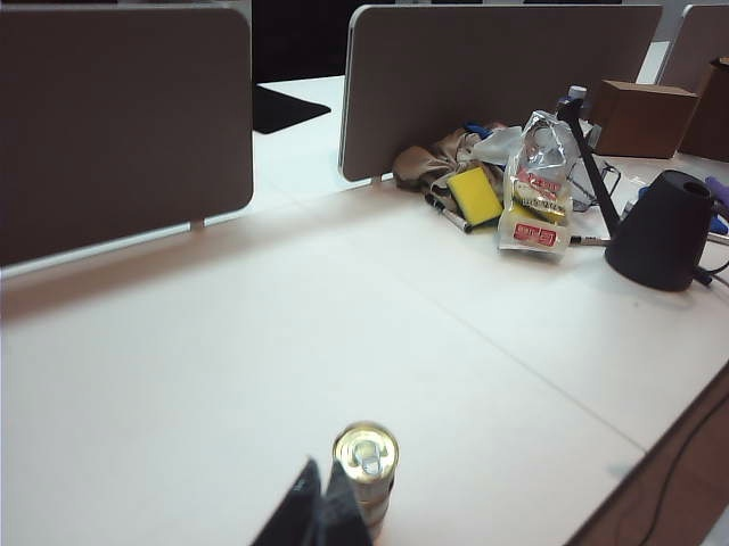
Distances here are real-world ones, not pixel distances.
Work out how far the spot at pixel (150, 200) is from the spot at pixel (365, 406).

0.449 m

If you measured straight from the spot at pixel (502, 284) to the spot at pixel (124, 222) with a ruler, what would you get?

0.589 m

depth of the spot at pixel (327, 19)

2.156 m

Find the depth of the spot at pixel (502, 284).

0.842 m

